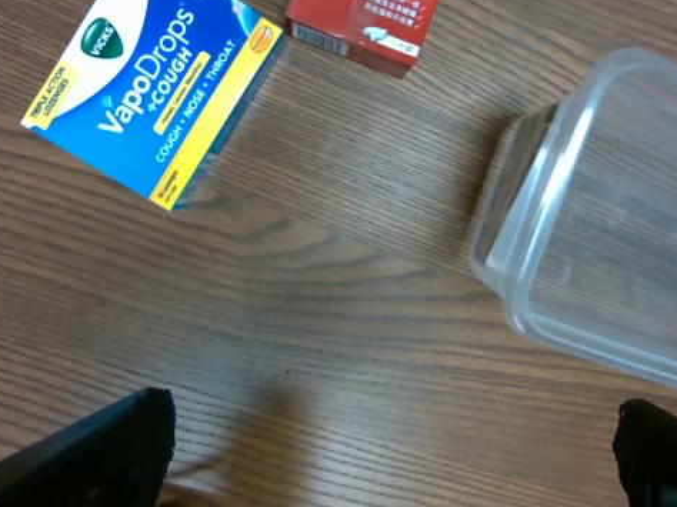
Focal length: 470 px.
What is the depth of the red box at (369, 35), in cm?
25.8
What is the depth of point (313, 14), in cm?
23.6
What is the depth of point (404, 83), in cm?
27.6
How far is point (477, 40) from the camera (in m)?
0.279
